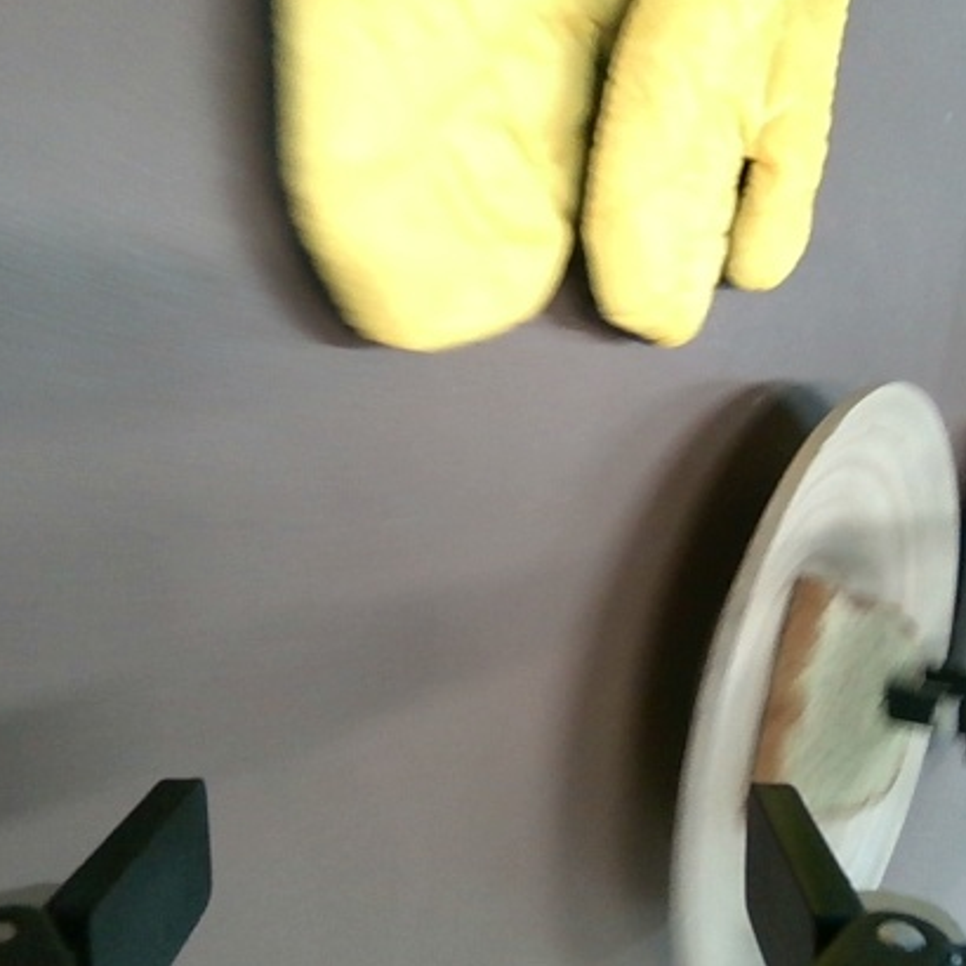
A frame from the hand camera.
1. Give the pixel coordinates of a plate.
(863, 495)
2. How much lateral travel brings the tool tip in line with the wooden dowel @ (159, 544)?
Not visible.
